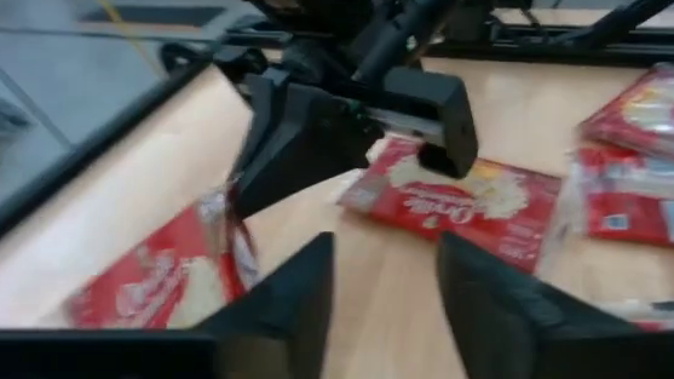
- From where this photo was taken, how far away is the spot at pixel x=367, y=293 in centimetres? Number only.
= 27.8
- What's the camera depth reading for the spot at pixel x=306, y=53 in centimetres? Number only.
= 21.3
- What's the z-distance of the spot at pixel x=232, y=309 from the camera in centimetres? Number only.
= 6.6
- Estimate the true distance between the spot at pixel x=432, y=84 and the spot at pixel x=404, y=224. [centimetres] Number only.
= 16.3
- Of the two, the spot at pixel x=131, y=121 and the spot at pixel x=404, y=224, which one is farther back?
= spot at pixel x=131, y=121
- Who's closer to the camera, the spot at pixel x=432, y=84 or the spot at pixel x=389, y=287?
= spot at pixel x=432, y=84
